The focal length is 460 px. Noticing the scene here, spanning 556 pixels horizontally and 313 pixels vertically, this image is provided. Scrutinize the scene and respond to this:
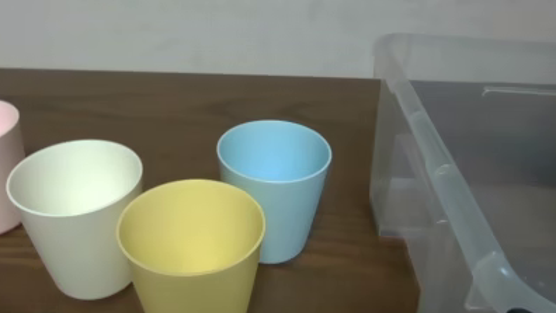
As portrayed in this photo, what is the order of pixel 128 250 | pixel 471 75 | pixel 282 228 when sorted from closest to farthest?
pixel 128 250
pixel 282 228
pixel 471 75

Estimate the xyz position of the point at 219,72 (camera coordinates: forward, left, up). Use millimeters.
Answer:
(605, 77, 110)

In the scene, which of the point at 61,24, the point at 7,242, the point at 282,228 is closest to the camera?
the point at 282,228

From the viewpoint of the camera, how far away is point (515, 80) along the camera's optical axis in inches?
14.27

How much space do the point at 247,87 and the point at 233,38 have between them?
0.213ft

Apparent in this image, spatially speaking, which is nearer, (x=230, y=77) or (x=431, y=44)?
(x=431, y=44)

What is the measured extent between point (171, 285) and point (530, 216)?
316 mm

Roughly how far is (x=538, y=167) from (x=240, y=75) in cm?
36.5

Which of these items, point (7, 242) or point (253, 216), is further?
point (7, 242)

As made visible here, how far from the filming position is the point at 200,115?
1.680 ft

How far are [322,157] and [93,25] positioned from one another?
39.9 centimetres

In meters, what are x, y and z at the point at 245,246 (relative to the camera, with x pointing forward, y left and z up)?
(0.261, 0.019, -0.052)

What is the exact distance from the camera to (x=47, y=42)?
1.884ft

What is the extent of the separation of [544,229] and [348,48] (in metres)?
0.33

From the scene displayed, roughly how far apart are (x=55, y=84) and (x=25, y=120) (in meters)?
0.09

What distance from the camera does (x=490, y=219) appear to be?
38.1 centimetres

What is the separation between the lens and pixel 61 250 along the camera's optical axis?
0.26m

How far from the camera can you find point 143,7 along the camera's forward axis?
557 mm

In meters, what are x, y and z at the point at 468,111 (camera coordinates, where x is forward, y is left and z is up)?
(0.375, -0.155, 0.036)

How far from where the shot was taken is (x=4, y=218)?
1.080 ft

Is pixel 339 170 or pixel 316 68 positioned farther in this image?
pixel 316 68

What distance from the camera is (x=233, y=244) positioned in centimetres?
27.2

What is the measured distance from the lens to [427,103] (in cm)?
36.9
